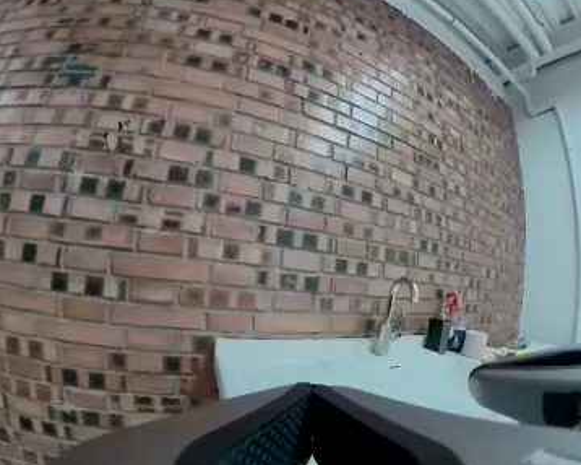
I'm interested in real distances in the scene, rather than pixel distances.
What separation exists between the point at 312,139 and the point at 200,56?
436 millimetres

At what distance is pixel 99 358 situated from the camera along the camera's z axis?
0.480 meters

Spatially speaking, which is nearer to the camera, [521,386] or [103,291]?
[521,386]

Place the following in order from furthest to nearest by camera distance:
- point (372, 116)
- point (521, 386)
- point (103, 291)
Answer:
point (372, 116)
point (103, 291)
point (521, 386)

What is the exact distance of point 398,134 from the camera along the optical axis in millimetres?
900

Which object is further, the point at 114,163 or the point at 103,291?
the point at 114,163

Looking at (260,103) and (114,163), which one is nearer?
(114,163)

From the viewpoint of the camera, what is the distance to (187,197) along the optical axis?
61.0 centimetres

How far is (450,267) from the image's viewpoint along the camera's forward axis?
3.043 feet

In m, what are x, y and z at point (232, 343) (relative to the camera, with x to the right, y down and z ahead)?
(-0.152, 0.283, 0.581)

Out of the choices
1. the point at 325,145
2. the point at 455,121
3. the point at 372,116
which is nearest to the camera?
the point at 325,145

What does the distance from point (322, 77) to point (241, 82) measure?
0.964ft

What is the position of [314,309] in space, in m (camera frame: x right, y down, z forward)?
(0.068, 0.226, 0.689)

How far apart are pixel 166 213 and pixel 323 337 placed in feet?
1.837

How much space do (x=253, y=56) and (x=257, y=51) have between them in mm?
27

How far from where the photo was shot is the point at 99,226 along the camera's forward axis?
52.7 cm

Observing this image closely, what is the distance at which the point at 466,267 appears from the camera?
0.976 meters

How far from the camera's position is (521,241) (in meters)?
1.261

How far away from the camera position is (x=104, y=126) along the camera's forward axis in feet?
1.822

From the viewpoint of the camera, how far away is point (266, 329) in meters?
0.636

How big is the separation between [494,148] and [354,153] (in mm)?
1161

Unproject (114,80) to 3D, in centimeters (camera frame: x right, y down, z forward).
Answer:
(-49.9, -44.1, 57.4)

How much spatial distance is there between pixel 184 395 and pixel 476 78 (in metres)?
2.286
